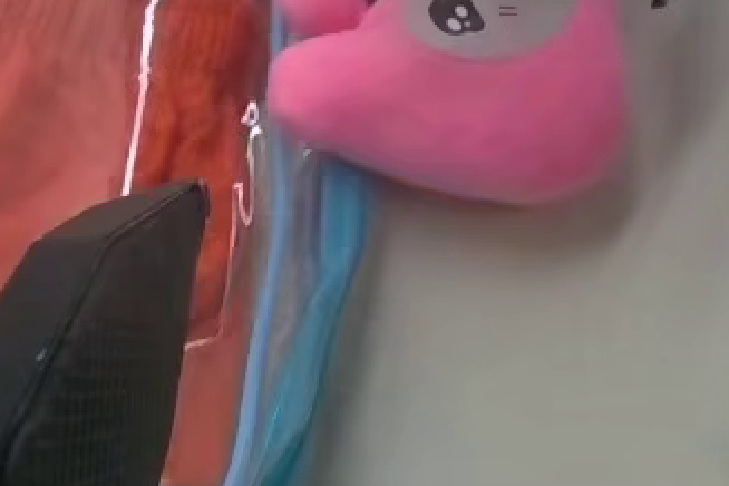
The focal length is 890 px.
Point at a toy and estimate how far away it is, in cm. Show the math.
Position in the image: (471, 83)
Endpoints: (300, 37), (622, 67)
Span in pixels = √((622 − 300)² + (67 − 37)²) = 323 px
Real span ≈ 8.5 cm
Depth = focal length × real span ÷ span in pixels = 890 × 8.5 ÷ 323 = 23.4 cm
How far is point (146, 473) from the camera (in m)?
0.08
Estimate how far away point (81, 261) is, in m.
0.07
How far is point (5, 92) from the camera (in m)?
0.25
